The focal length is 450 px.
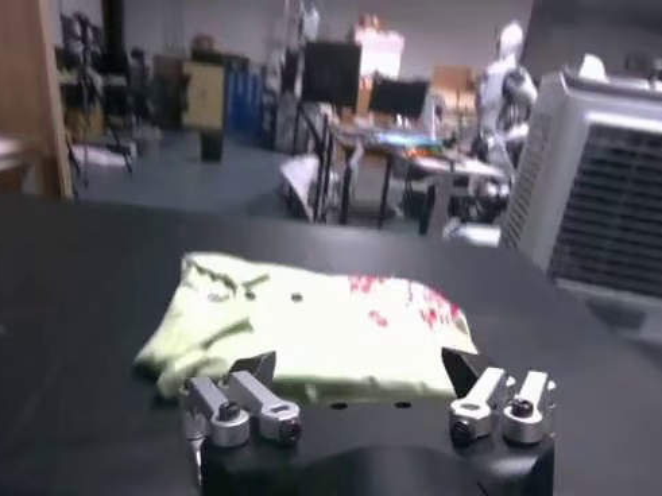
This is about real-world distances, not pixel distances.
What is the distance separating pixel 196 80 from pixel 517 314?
25.795 ft

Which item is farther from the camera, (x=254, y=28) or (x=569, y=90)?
(x=254, y=28)

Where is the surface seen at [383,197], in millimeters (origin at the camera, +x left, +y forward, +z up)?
(-439, 3710, 420)

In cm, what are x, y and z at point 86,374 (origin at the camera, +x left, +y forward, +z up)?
(19.7, 35.8, -10.2)

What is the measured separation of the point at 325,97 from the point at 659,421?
2154 mm

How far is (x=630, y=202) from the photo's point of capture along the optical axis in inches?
44.99

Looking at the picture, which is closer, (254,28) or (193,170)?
(193,170)

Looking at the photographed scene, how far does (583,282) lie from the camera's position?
1233 mm

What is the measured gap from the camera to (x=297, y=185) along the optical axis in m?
3.397

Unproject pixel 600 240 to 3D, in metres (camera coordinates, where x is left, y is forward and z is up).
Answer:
(-0.732, 1.184, 0.020)

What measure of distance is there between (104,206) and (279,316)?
49.0 cm

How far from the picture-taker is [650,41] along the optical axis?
6906 millimetres

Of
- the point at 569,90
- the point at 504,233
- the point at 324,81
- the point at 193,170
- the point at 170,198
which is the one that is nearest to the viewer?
the point at 569,90

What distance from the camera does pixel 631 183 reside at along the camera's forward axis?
3.711 ft

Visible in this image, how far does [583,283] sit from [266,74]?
7196mm

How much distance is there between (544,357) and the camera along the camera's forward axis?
46.8 centimetres

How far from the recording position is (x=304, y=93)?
92.77 inches

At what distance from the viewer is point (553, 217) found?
3.936ft

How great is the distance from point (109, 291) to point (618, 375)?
548mm

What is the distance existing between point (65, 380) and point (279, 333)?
171 mm

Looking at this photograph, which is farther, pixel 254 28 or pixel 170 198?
pixel 254 28

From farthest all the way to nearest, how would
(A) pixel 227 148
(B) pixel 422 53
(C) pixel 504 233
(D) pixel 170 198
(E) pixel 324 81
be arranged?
1. (B) pixel 422 53
2. (A) pixel 227 148
3. (D) pixel 170 198
4. (E) pixel 324 81
5. (C) pixel 504 233

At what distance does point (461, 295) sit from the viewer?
0.587 metres
